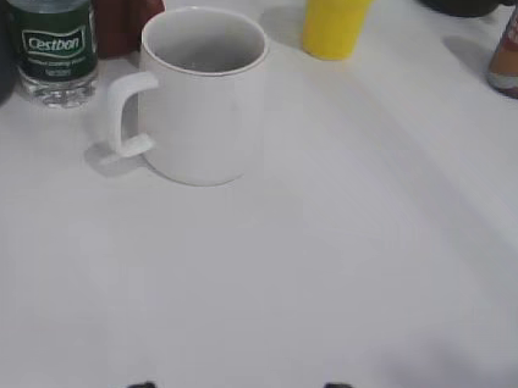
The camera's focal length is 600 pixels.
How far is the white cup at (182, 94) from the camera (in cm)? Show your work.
Real size ≈ 9.7 cm
Endpoints: (109, 90), (263, 100)
Apparent size = √((263 − 109)² + (100 − 90)²) = 154 px
Depth = focal length × real size ÷ apparent size = 600 × 9.7 ÷ 154 = 37.8 cm
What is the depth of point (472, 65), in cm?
54.8
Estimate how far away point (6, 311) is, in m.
0.337
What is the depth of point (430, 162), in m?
0.451
